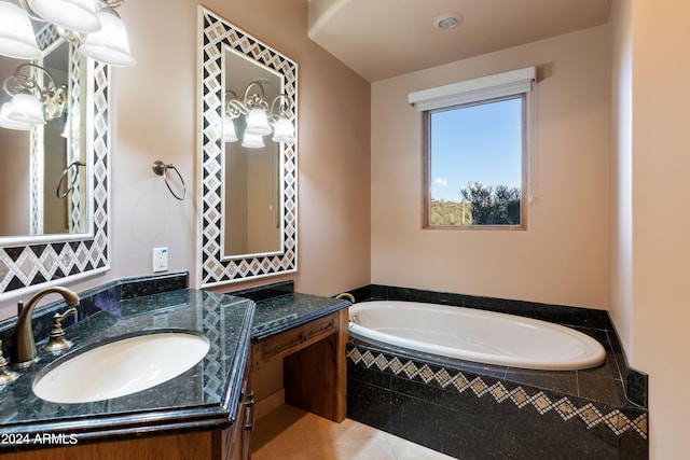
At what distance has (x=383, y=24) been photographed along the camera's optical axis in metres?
2.30

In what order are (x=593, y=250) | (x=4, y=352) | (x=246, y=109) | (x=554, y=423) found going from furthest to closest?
(x=593, y=250)
(x=246, y=109)
(x=554, y=423)
(x=4, y=352)

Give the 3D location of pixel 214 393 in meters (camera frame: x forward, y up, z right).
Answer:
(0.68, -0.33, -0.26)

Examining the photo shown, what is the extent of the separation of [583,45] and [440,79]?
1005mm

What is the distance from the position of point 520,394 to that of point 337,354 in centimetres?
97

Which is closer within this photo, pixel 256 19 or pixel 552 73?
pixel 256 19

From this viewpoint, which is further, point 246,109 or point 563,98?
point 563,98

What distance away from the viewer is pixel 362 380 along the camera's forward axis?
2029 millimetres

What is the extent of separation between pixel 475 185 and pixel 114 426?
277 centimetres

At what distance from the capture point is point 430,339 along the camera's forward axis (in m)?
2.71

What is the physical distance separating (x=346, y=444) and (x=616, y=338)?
172 cm

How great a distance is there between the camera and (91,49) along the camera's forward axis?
1.11 meters

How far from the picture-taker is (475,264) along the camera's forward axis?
109 inches

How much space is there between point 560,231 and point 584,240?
16cm

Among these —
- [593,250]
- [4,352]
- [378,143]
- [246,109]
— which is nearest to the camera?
[4,352]

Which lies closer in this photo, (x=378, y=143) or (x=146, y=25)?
(x=146, y=25)

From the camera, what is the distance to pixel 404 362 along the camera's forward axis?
6.15 feet

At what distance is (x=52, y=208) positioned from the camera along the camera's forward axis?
3.68ft

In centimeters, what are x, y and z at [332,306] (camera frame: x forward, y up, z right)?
(197, -45, -7)

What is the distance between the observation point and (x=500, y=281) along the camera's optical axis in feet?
8.77

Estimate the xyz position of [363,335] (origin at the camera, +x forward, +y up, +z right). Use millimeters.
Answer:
(2156, -674, 120)

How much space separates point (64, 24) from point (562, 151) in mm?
2774

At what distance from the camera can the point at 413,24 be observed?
7.54 feet
